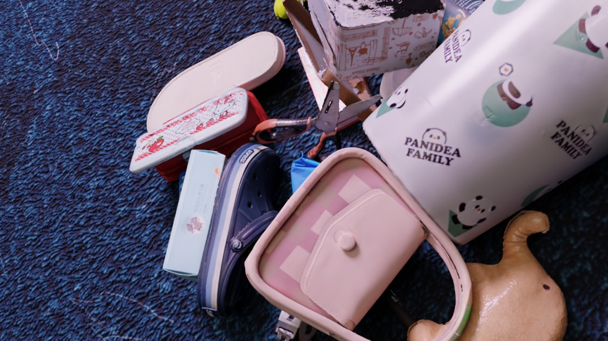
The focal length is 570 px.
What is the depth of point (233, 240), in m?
0.729
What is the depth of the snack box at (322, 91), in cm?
83.8
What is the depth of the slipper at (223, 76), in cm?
90.4
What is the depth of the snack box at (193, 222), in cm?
79.3
